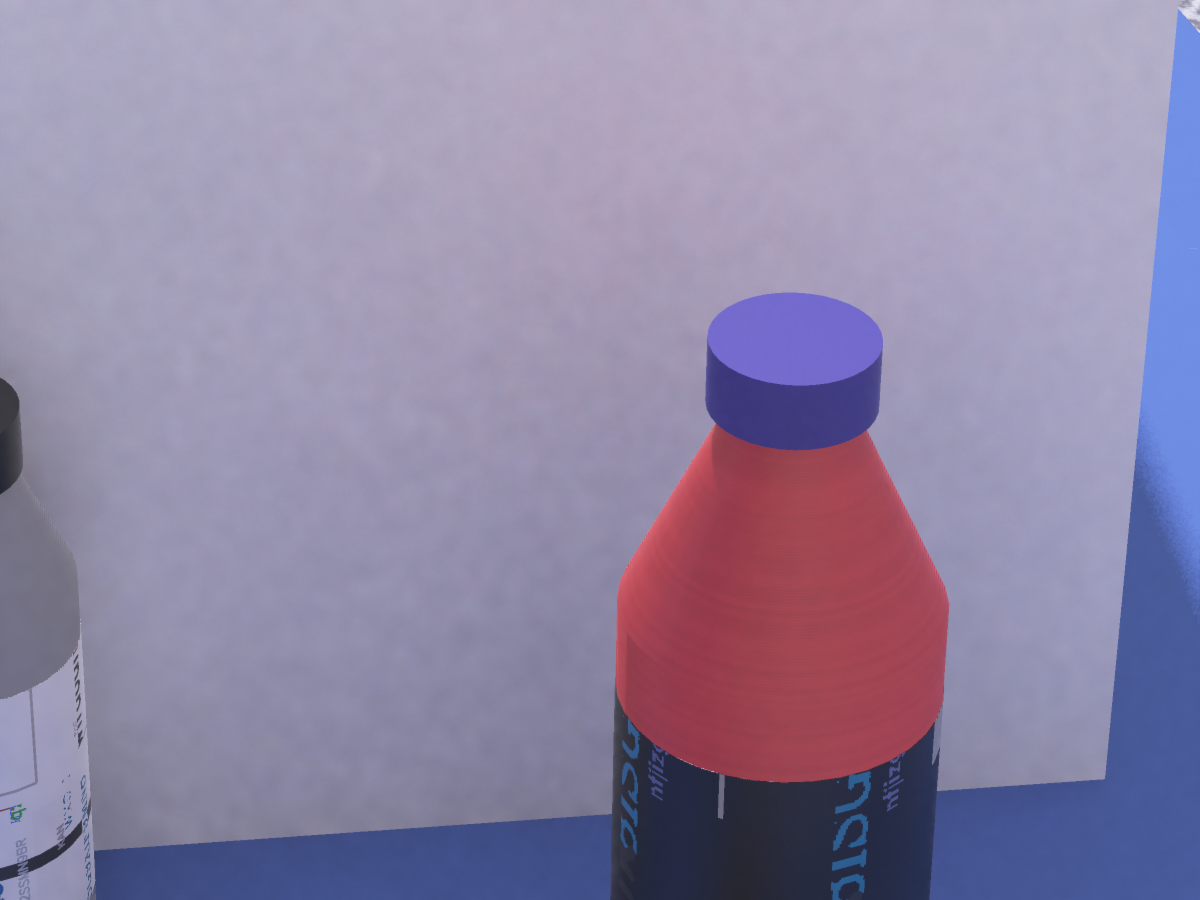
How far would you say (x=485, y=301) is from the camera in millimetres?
893

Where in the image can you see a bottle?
(780, 638)

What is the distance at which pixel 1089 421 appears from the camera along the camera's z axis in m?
0.928

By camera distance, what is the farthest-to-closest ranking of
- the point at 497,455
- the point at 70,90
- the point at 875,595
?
the point at 497,455 > the point at 70,90 > the point at 875,595

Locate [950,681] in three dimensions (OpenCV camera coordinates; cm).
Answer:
(7.3, 4.8, 95.9)

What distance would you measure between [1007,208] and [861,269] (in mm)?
31

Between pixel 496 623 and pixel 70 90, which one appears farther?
pixel 496 623

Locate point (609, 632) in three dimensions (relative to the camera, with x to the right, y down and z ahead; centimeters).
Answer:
(0.2, 3.7, 94.0)

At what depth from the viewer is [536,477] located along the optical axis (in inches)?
36.11

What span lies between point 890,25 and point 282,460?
5.82 inches

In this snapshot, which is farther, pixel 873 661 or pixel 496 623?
pixel 496 623

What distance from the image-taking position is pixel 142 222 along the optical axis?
87.3cm

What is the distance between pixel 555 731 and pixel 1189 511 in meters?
0.189

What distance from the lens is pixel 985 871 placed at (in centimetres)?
95.2

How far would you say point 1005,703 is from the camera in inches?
37.96

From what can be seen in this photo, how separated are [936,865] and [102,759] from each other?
0.173 meters

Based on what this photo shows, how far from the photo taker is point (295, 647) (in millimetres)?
932

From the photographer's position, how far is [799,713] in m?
0.792
